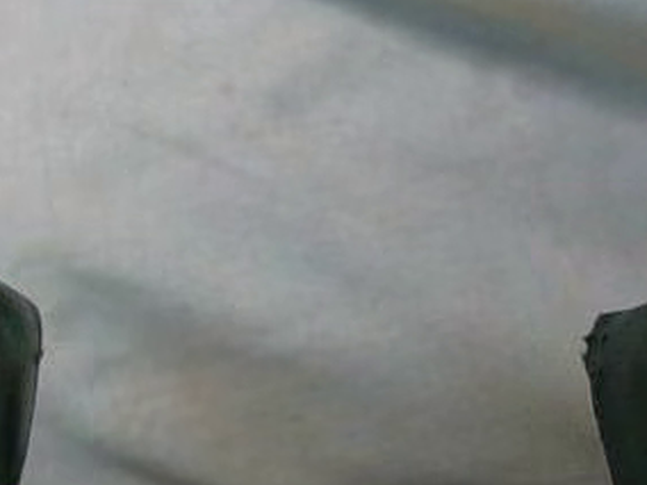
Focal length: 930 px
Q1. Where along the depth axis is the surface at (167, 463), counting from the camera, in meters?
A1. Close to 0.156 meters.

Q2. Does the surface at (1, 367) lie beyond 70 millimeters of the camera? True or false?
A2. true

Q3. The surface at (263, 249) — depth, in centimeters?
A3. It's roughly 15.0 centimeters from the lens.

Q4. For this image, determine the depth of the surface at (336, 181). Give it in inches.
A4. Estimated at 5.9 inches.

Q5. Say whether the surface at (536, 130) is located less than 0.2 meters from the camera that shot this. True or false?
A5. true

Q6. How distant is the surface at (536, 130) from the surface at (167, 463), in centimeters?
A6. Straight line: 8.1 centimeters.

